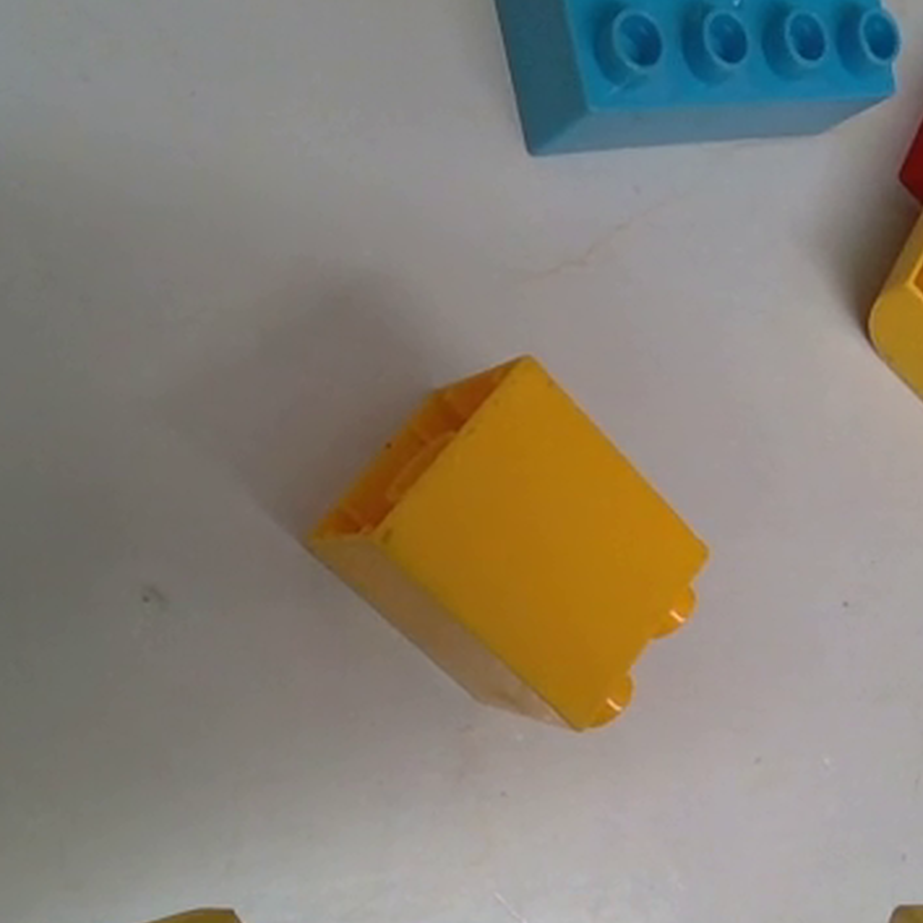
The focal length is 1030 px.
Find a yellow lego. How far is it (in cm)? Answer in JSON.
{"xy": [509, 543], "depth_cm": 12.7}
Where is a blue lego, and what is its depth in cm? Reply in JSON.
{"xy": [718, 48], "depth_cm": 15.6}
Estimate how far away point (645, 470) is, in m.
0.17
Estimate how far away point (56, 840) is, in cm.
13.2
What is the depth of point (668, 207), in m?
0.17
